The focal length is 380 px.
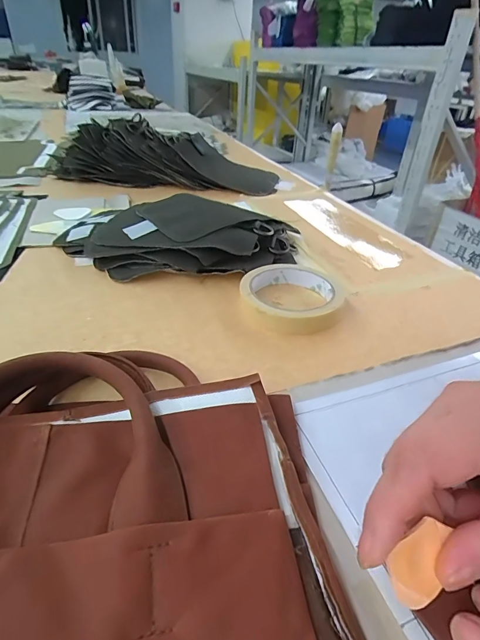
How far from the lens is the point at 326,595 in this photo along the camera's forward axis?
0.160 metres

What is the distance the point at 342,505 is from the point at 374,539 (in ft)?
0.199

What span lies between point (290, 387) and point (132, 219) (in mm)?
302

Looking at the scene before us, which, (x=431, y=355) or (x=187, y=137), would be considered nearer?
(x=431, y=355)

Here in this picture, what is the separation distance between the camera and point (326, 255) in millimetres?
470

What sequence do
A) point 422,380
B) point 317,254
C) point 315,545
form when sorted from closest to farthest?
point 315,545 → point 422,380 → point 317,254

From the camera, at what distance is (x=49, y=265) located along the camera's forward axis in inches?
16.48

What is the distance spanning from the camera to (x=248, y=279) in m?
0.377

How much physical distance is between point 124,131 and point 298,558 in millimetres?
689

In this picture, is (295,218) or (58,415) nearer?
(58,415)

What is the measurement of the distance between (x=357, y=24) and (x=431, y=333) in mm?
2572

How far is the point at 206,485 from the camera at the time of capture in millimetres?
190

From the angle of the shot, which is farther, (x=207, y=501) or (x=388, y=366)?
(x=388, y=366)

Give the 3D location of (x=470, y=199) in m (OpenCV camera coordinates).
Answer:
(1.016, -0.532, 1.680)

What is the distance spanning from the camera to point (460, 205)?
1.705 meters

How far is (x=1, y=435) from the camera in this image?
202mm

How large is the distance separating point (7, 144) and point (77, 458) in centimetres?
95.7

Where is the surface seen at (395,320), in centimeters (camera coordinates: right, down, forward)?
(14.6, 0.0, 35.7)

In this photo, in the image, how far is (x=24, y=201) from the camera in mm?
566

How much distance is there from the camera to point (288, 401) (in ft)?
0.844

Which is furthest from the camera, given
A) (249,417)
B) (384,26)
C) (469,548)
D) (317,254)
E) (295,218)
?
(384,26)

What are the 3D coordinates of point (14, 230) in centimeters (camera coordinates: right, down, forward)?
(-28.1, -11.2, 47.6)

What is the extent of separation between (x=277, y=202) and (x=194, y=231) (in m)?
0.257
